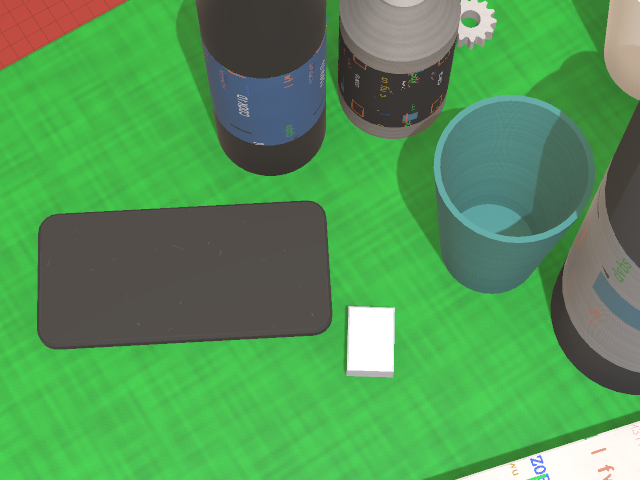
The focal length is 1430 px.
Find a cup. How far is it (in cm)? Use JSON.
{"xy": [508, 188], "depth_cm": 74.6}
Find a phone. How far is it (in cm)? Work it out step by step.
Pixel: (183, 275)
Edge pixels: (38, 282), (329, 267)
Apparent size = sqrt((329 - 38)^2 + (282 - 267)^2) = 291 px
Real size: about 15.1 cm
Distance = focal length * real size / apparent size = 1430 * 15.1 / 291 = 74.2 cm
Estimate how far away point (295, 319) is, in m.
0.738
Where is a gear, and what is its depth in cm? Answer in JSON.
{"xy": [482, 20], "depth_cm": 79.8}
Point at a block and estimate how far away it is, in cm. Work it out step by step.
Pixel: (370, 341)
Edge pixels: (369, 376), (371, 307)
Apparent size = sqrt((371 - 369)^2 + (376 - 307)^2) = 69 px
Real size: about 3.5 cm
Distance = focal length * real size / apparent size = 1430 * 3.5 / 69 = 72.5 cm
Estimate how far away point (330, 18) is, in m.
0.809
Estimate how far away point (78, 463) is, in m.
0.720
